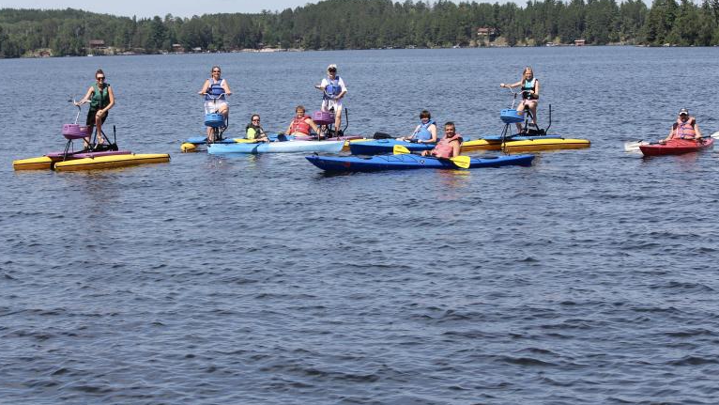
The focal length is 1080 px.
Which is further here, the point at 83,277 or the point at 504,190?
the point at 504,190

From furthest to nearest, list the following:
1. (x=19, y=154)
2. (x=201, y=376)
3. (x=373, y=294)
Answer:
(x=19, y=154)
(x=373, y=294)
(x=201, y=376)

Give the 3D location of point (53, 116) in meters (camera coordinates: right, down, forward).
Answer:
(-17.47, -4.88, 61.83)

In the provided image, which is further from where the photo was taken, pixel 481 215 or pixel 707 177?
pixel 707 177

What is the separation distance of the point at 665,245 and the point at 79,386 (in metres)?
12.0

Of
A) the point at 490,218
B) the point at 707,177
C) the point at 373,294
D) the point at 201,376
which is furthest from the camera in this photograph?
the point at 707,177

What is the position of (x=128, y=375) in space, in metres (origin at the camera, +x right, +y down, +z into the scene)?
(-3.04, 2.27, 14.22)

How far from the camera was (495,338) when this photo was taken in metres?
15.3

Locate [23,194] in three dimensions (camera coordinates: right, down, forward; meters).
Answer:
(-8.85, -0.22, 28.53)

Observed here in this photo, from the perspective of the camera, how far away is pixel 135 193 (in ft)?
92.7

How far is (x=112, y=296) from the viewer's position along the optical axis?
18.1 m

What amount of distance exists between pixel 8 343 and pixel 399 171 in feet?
53.0

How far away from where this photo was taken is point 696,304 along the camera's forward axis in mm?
16742

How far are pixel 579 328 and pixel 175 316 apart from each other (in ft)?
20.2

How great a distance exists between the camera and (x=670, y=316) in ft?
53.3

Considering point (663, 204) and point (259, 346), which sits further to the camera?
point (663, 204)

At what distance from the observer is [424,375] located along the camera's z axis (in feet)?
45.9

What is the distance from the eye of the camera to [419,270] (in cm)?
1936

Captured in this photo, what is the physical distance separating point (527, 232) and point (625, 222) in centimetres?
240

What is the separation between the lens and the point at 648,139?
40.5 m

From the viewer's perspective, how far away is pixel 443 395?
13.3m

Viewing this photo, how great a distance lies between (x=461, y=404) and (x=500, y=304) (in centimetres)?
415

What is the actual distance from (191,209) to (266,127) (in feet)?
84.7
